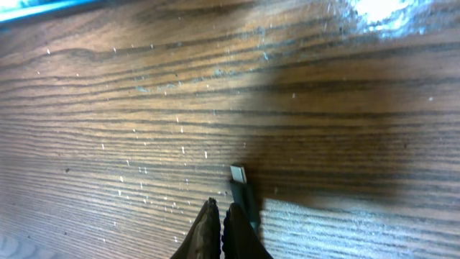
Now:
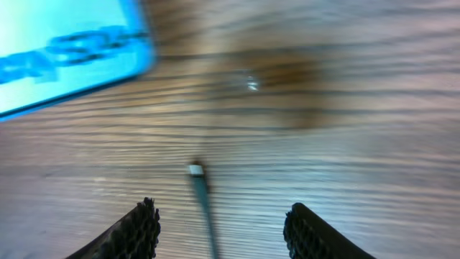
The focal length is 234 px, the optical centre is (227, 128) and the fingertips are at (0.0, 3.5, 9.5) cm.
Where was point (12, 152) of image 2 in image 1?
[36, 141]
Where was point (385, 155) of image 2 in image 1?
out of view
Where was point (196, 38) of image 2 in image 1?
out of view
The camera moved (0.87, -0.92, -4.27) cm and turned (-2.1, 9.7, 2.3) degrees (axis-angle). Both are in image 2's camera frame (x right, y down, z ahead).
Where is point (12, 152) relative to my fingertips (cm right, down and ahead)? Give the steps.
Same point in image 1: (36, 141)
Lens distortion: small
Without the rotation = (36, 141) rotated by (2.1, -9.7, -2.3) degrees = (-40, 144)
Shift in x = -40 − 12 = -52 px
Pixels from centre = -40 − 227 = -267 px
Depth = (focal length × move right − pixels from centre × move ahead) / shift = (234 × 0.87 − (-267) × (-4.27)) / (-52) = (203.58 − 1140.09) / (-52) = -936.51 / (-52) = 18.0 cm
Right of the camera ≈ -16.8 cm
Down from the camera ≈ 1.8 cm
Offset = (right, down, depth) − fingertips = (-16.8, 1.8, 18.0) − (0.0, 3.5, 9.5) = (-16.8, -1.7, 8.5) cm
Would closing now pinch that exact spot? no
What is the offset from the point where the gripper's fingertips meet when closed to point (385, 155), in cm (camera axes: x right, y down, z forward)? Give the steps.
Same point in image 1: out of view, so can't triangulate
Depth ≈ 12.0 cm
Right of the camera = (x − centre x) × depth / focal length = (385 − 227) × 12.0 / 234 = 8.1 cm
Down from the camera = (y − centre y) × depth / focal length = (155 − 128) × 12.0 / 234 = 1.4 cm
Offset = (right, down, depth) − fingertips = (8.1, 1.4, 12.0) − (0.0, 3.5, 9.5) = (8.1, -2.1, 2.5) cm
Would closing now pinch that exact spot? no
